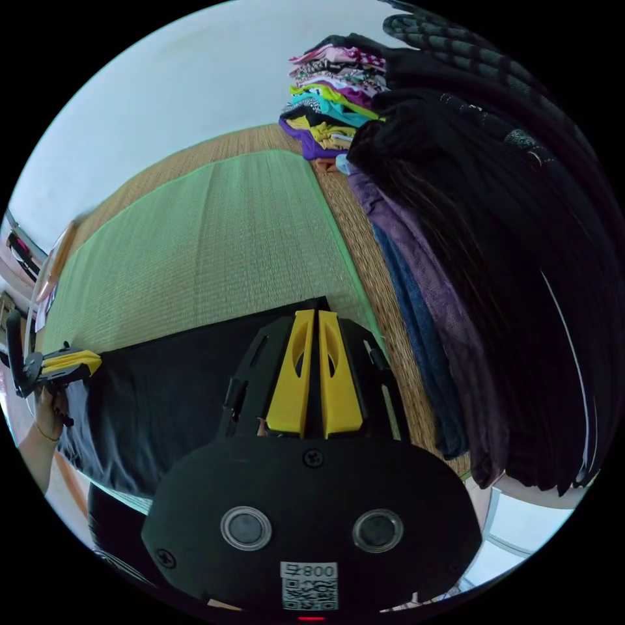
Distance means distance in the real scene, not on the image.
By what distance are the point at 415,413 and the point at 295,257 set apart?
13.14 inches

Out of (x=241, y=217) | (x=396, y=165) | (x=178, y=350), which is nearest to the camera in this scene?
(x=396, y=165)

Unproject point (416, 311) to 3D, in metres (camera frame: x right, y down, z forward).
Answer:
(0.156, -0.010, 0.261)

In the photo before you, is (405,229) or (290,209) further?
(290,209)

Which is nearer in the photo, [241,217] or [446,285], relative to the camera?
[446,285]

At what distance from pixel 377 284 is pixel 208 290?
12.05 inches

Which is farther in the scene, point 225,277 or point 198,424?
point 225,277

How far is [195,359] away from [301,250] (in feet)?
0.88

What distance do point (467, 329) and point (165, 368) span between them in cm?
46.4

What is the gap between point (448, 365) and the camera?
0.741 feet

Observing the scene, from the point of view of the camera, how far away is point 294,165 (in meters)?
0.43

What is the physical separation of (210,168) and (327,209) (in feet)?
1.55

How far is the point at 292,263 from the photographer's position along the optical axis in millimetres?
318

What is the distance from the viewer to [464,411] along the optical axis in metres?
0.19

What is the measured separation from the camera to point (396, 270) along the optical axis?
286 millimetres

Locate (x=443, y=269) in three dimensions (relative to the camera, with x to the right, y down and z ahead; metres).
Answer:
(0.161, -0.062, 0.195)

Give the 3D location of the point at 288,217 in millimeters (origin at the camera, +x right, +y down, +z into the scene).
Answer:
(-59, -213, 354)

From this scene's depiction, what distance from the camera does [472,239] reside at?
14.2 cm

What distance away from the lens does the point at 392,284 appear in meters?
0.30

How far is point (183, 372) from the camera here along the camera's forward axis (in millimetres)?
250

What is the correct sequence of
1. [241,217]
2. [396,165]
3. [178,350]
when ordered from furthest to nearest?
1. [241,217]
2. [178,350]
3. [396,165]

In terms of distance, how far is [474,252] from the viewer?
145 mm

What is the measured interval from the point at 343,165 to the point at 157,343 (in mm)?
478
